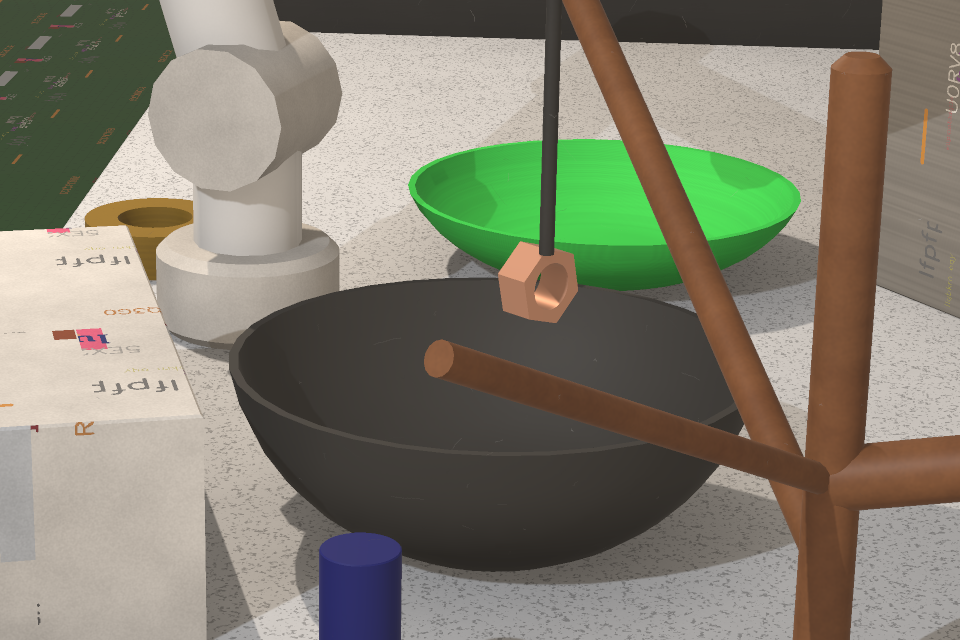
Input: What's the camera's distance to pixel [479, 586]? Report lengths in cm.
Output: 78.9 centimetres
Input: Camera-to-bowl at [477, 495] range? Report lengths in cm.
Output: 74.4 centimetres
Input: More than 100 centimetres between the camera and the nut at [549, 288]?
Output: No
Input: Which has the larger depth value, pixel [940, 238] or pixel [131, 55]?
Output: Pixel [131, 55]
